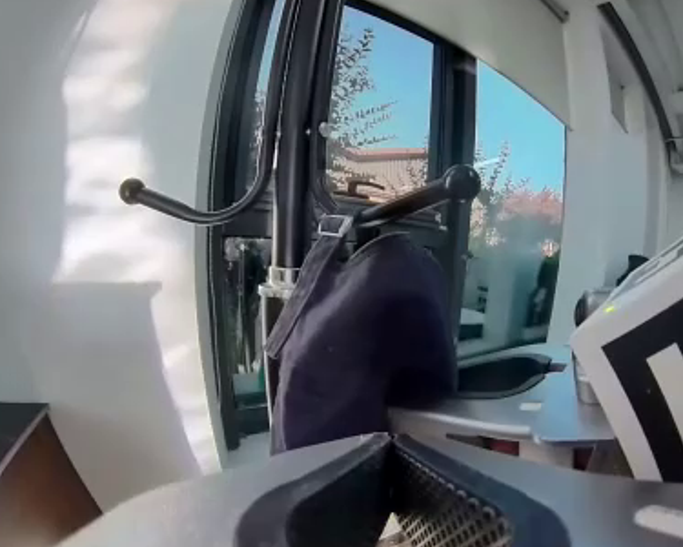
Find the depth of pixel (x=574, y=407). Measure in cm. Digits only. 7.5
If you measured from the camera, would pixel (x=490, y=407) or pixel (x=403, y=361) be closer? pixel (x=490, y=407)
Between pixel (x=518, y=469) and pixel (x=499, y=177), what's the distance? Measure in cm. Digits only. 123.3
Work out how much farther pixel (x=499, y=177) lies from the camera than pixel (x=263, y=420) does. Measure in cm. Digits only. 25.4
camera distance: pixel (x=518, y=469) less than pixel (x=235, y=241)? Yep
